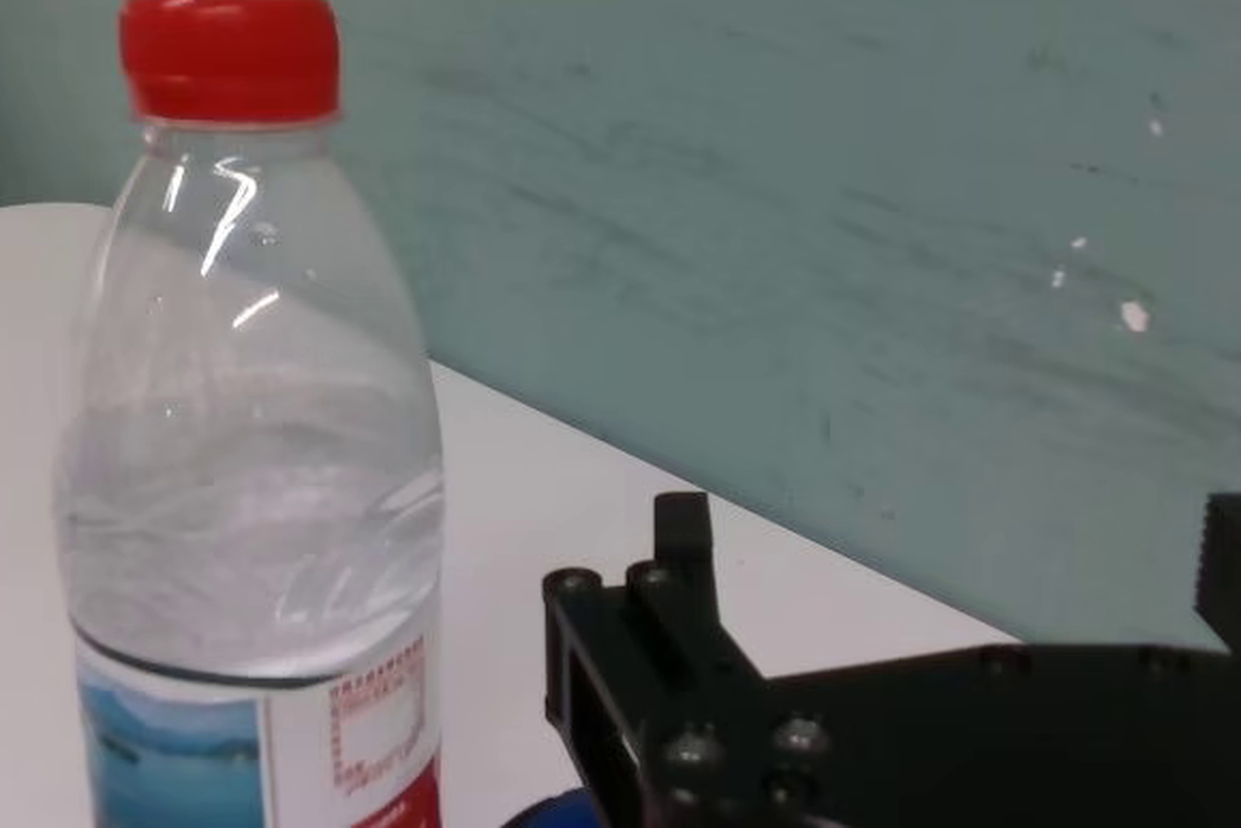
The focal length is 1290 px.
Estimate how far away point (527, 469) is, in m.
0.555
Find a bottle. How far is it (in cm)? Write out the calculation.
Position in the image: (251, 473)
Opposite edges: (75, 406), (433, 406)
Apparent span = 433 - 75 = 358 px
Real span ≈ 5.6 cm
Distance from the camera = focal length × real span / apparent span = 1290 × 5.6 / 358 = 20.2 cm
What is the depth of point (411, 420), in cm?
21.8
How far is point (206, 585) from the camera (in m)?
0.201
